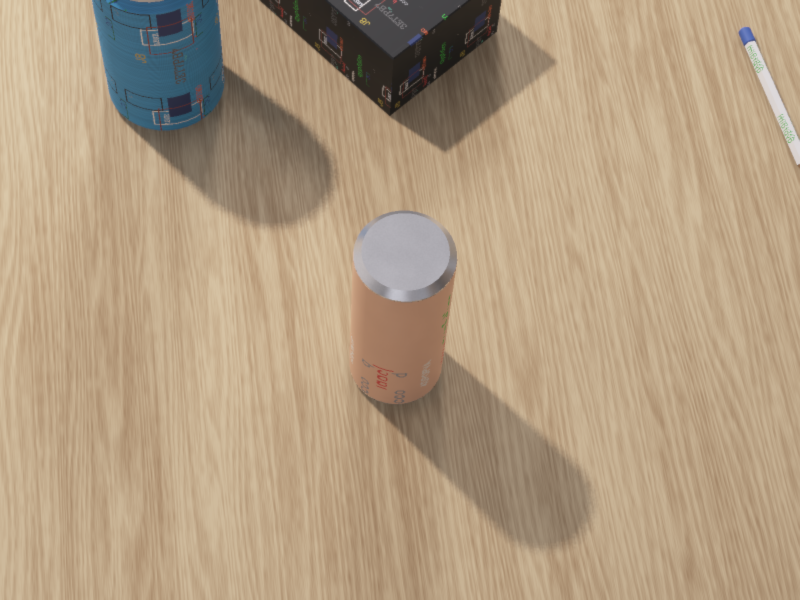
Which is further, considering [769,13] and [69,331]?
[769,13]

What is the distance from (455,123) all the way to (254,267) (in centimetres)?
15.9

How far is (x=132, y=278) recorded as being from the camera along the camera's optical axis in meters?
1.022

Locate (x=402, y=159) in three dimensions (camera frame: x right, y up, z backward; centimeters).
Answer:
(0.2, 8.6, -106.7)

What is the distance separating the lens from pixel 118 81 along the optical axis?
3.388 feet

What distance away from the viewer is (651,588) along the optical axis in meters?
0.947

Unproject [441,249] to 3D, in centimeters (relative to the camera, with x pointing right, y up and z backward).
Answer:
(2.1, 2.6, -88.5)

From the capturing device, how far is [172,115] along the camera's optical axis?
1.050 m

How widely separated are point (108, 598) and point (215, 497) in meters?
0.080

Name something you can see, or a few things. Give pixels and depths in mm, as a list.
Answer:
- can (400, 305): 879 mm

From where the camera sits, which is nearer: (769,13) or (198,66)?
(198,66)

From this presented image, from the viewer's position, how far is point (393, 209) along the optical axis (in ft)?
3.447

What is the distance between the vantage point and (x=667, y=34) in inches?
44.08

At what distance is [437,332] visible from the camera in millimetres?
924

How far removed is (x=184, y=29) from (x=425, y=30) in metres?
0.148

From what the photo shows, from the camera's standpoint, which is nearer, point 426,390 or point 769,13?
point 426,390

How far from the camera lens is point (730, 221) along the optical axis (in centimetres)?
105.7

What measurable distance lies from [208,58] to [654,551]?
38.2 cm
